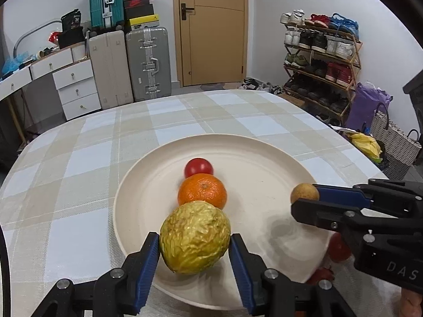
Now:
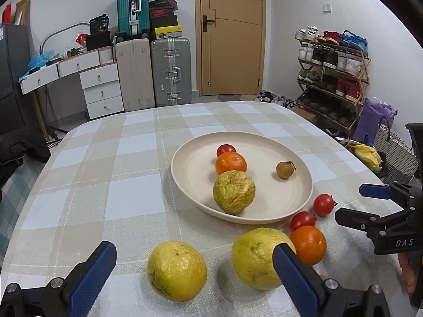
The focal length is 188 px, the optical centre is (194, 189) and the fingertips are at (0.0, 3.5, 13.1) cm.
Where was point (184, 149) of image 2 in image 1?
[140, 169]
